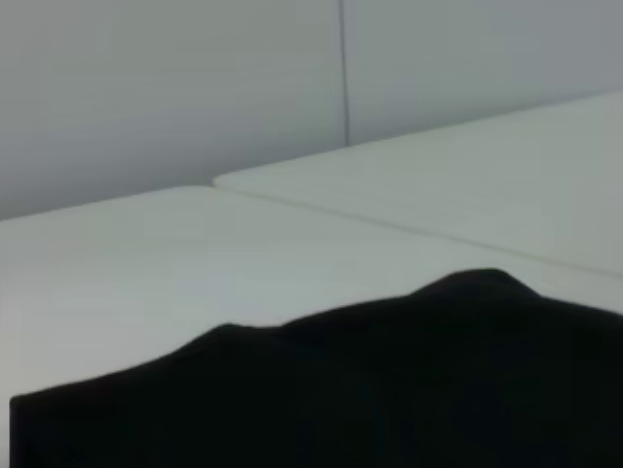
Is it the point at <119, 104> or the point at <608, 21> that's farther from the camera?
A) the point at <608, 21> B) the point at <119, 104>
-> A) the point at <608, 21>
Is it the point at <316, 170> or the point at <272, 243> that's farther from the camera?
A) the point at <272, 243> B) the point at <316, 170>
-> B) the point at <316, 170>
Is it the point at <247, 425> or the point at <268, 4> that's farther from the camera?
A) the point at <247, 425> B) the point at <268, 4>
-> B) the point at <268, 4>
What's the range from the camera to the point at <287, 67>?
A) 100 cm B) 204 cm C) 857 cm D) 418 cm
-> A) 100 cm
